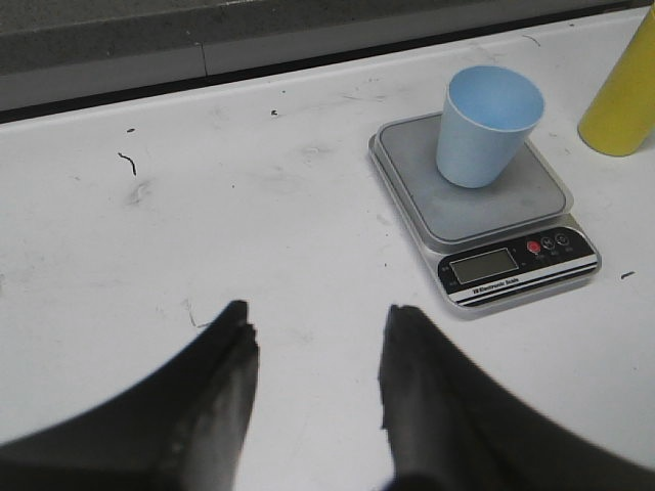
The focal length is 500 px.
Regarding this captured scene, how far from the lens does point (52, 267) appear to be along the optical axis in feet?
1.368

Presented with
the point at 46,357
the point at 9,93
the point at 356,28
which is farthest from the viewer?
the point at 356,28

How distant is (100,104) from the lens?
21.34 inches

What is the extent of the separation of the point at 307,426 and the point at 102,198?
0.273 m

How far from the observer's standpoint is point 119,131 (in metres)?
0.510

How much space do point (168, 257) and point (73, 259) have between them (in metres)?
0.077

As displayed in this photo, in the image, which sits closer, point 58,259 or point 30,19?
point 58,259

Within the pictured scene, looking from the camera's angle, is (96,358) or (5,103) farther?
(5,103)

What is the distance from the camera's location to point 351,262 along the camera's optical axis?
1.429ft

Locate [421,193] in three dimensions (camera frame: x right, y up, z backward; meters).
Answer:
(0.081, 0.025, -0.436)

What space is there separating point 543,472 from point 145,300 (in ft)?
1.263

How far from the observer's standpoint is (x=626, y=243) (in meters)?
0.463

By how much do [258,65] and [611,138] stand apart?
0.383 meters

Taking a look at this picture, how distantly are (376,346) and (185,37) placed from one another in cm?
34.8

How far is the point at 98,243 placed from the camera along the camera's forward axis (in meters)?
0.432

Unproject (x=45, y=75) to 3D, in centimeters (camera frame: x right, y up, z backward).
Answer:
(-27.1, 14.2, -48.6)

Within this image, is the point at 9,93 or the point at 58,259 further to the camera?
the point at 9,93

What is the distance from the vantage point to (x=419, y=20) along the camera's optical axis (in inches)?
23.39

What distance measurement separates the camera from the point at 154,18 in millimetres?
471

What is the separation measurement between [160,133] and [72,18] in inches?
4.88

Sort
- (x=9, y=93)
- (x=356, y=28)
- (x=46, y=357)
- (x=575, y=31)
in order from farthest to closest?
(x=575, y=31) > (x=356, y=28) > (x=9, y=93) > (x=46, y=357)

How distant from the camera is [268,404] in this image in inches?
14.29

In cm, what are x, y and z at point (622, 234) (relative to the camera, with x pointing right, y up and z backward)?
(27.3, -1.1, -46.9)
